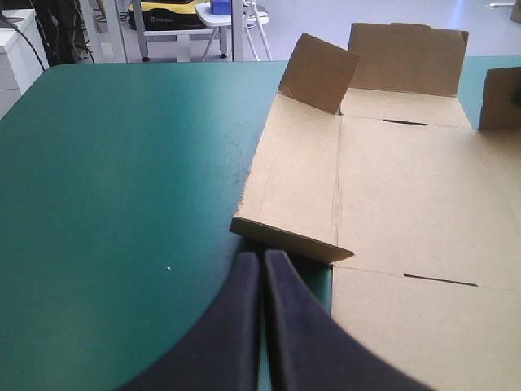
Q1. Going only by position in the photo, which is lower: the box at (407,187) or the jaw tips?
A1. The jaw tips

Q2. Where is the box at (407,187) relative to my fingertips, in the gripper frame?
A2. 16.9 cm to the right, 10.1 cm down, 31.5 cm forward

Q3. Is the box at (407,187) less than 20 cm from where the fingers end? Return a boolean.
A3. False

